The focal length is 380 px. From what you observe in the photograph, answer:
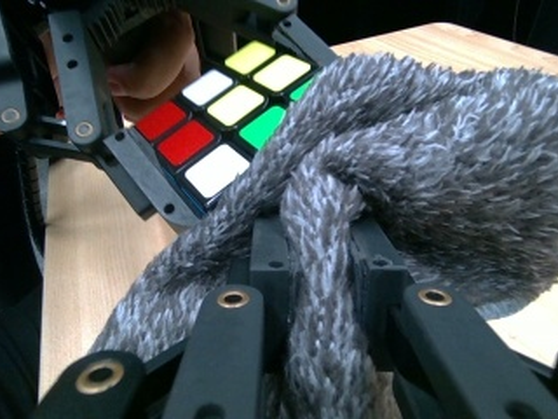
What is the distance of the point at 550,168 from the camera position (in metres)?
0.078

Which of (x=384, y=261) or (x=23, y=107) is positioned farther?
(x=23, y=107)

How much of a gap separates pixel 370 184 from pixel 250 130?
0.155 feet

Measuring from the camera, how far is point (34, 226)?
0.921ft

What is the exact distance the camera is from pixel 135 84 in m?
0.162

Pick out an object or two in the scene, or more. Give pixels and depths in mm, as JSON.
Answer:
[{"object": "cube", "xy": [222, 105], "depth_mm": 118}, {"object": "cloth", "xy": [450, 149], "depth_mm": 76}]

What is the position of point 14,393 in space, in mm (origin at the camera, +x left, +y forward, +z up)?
(175, 249, -122)

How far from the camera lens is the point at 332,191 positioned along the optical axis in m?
0.080

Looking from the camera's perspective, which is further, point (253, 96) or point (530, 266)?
point (253, 96)

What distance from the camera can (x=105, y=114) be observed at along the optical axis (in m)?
0.117

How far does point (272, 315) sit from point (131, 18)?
125 mm

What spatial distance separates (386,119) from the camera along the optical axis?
0.084 m

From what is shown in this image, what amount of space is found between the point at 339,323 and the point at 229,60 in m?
0.100

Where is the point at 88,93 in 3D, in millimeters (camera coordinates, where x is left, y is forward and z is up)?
(57, 113, 35)

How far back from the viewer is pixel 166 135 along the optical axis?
0.116m

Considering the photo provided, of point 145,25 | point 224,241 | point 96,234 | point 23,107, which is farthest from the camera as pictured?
point 96,234

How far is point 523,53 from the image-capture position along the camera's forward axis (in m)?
0.486

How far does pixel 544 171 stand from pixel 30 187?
286 millimetres
